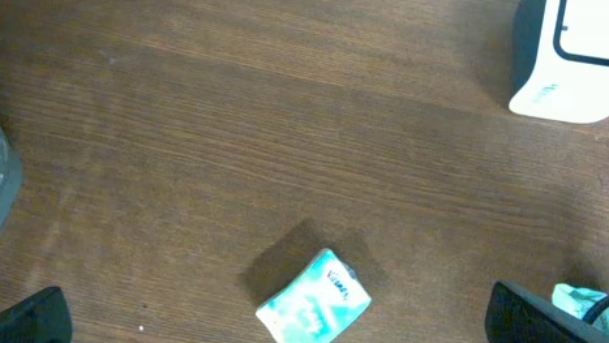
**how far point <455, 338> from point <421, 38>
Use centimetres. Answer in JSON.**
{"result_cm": 28}

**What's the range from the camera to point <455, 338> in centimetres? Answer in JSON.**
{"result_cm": 35}

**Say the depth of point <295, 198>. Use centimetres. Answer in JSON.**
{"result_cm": 37}

